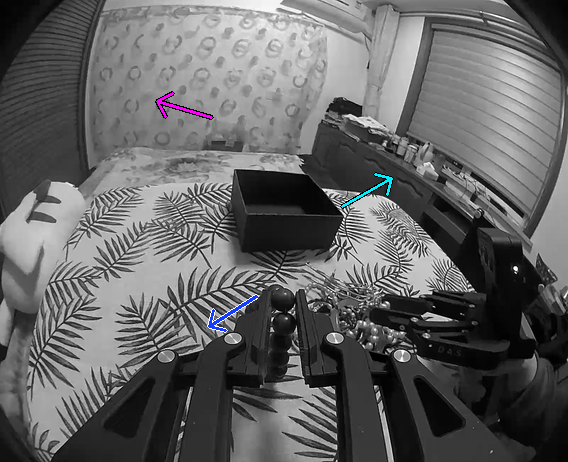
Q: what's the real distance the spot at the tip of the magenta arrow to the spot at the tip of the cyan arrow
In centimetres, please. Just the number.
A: 207
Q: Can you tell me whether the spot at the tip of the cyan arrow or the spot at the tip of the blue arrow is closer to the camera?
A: spot at the tip of the blue arrow
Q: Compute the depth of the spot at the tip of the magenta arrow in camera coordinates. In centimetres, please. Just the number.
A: 141
